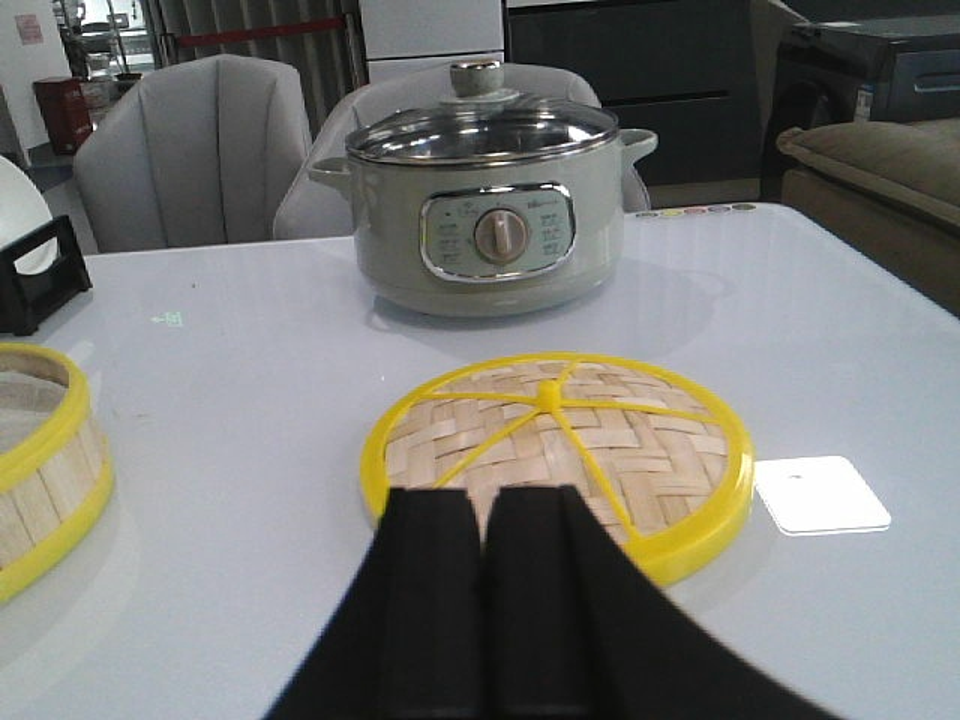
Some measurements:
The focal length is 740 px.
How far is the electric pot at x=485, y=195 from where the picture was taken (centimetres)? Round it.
56
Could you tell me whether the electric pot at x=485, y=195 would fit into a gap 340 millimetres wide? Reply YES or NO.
YES
